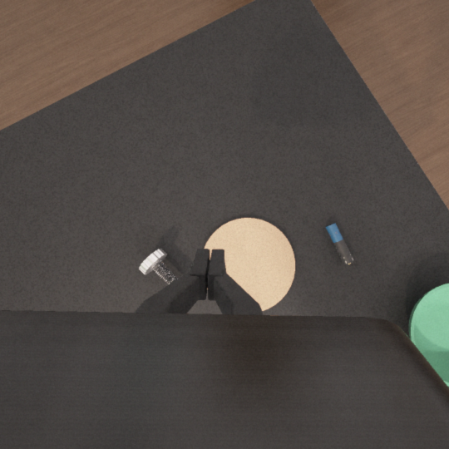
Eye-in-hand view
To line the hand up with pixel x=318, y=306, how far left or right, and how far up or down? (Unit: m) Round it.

0.10 metres to the right; 0.11 metres down

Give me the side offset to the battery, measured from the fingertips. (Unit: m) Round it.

0.12 metres to the right

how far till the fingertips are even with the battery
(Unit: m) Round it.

0.10 metres

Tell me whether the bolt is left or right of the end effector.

Left

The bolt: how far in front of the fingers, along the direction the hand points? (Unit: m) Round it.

0.09 metres

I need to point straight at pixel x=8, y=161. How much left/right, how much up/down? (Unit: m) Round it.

0.24 metres to the left; 0.03 metres up

